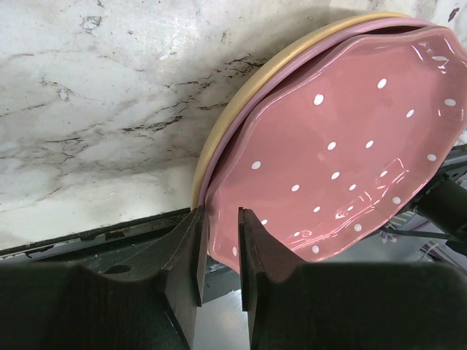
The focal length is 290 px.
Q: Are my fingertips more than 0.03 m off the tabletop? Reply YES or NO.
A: YES
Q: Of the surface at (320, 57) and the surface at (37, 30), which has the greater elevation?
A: the surface at (320, 57)
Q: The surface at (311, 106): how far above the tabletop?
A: 0.028 m
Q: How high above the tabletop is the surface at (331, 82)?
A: 0.029 m
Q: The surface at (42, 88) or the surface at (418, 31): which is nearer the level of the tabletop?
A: the surface at (42, 88)
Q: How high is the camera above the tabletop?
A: 0.131 m
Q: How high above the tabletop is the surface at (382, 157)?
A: 0.035 m
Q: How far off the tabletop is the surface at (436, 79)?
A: 0.036 m
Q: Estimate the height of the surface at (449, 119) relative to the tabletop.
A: 0.046 m
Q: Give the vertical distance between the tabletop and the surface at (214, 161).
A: 0.030 m
